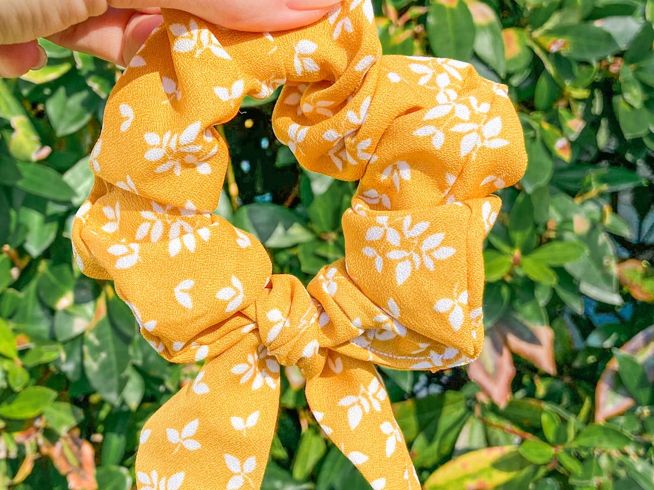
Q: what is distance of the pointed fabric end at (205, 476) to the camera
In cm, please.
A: approximately 20.6 cm
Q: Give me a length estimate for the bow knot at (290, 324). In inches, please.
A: approximately 1.0 in
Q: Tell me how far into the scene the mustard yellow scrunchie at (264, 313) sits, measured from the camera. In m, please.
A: approximately 0.200 m
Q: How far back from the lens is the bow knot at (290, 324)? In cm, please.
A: approximately 19.9 cm
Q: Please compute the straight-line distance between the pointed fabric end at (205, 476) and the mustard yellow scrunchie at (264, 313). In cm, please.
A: approximately 4.3 cm
